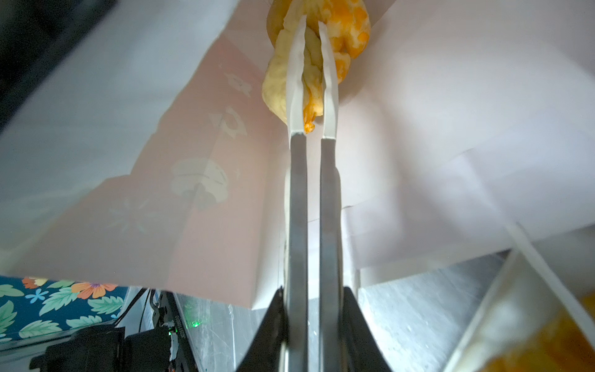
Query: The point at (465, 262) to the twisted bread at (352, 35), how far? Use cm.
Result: Roughly 16.6 centimetres.
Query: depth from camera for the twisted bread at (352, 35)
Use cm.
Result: About 15.0 centimetres.
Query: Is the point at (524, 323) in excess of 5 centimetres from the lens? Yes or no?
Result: yes
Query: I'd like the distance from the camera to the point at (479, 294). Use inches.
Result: It's 5.2 inches away.
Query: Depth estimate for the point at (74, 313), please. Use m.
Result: Roughly 0.525 metres from the viewpoint.
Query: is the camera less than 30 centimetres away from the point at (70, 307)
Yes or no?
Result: no
